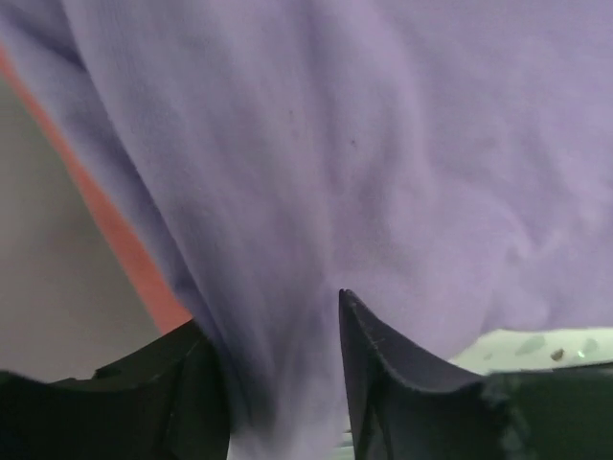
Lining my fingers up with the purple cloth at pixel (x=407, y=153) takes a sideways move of 1.9 inches to the right.
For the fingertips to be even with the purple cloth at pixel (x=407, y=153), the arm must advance 2.0 inches.
